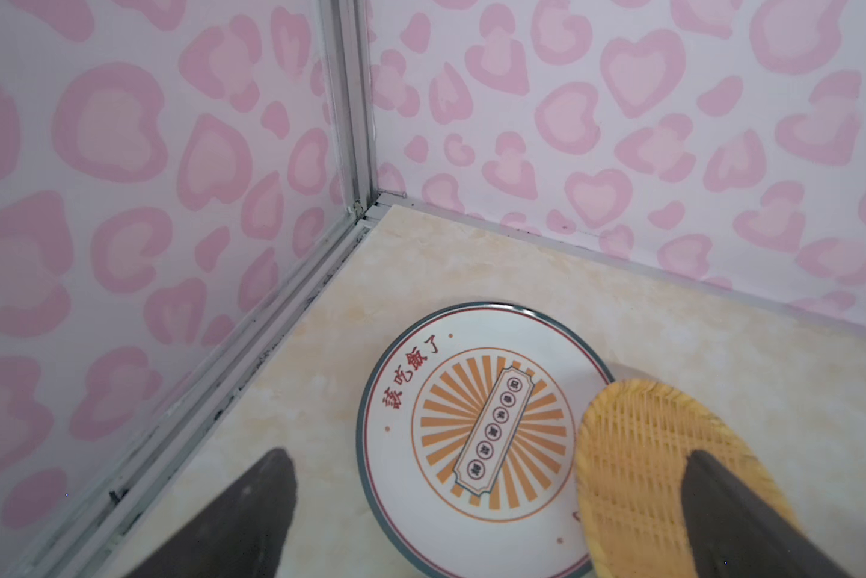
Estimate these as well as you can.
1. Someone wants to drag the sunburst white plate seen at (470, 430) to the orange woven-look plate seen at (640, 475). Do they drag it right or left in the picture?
right
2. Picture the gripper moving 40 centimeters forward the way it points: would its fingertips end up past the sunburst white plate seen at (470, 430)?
yes
